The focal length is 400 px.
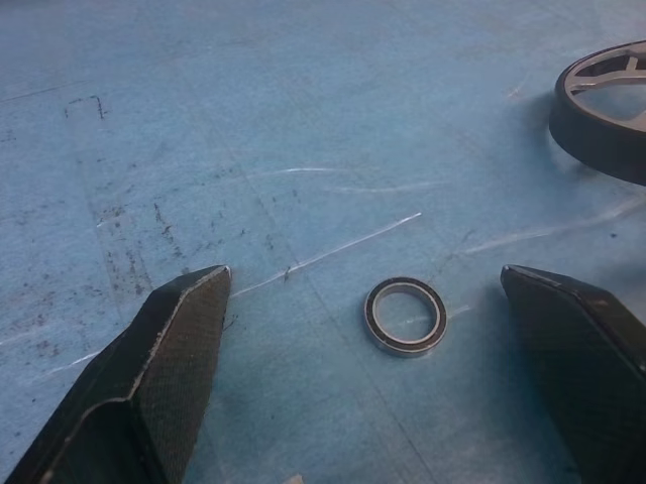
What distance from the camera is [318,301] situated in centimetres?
10.1

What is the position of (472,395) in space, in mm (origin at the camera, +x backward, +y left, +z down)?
(-88, -34, 34)

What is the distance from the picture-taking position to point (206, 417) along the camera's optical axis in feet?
0.278

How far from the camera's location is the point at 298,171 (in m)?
0.129

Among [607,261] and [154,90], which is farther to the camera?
[154,90]

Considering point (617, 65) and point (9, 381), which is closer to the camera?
point (9, 381)

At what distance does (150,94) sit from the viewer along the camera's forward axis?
0.153m

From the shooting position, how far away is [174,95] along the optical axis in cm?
15.2

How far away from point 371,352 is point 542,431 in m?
0.039

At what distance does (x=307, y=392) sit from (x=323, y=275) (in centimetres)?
3.1

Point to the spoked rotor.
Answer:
[606, 106]

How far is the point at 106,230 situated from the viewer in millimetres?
114

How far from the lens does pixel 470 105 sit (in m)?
0.152

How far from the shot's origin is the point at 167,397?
6.5 centimetres

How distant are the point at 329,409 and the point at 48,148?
0.128 metres

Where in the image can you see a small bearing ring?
(404, 316)

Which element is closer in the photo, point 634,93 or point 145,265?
point 145,265

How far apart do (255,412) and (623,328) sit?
0.234 ft

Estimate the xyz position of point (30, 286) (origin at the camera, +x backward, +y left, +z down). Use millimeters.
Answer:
(-103, 77, 11)
